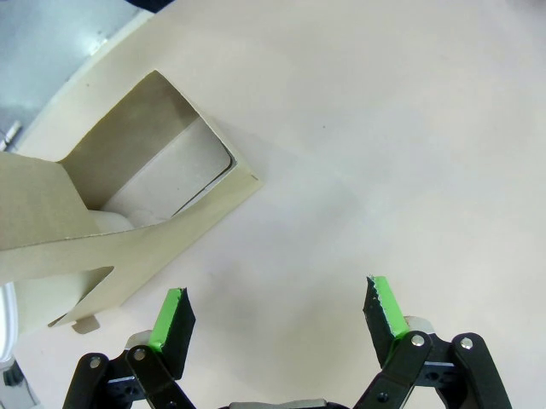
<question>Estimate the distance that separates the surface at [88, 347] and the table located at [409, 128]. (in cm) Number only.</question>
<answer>36.8</answer>
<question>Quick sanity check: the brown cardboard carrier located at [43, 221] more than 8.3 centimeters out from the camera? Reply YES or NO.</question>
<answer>YES</answer>
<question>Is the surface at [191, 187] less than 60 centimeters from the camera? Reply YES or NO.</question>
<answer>YES</answer>
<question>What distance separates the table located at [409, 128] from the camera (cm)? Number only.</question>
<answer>23.1</answer>
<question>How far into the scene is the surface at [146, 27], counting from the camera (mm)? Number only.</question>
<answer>276</answer>
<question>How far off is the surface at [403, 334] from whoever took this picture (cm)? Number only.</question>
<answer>9.6</answer>
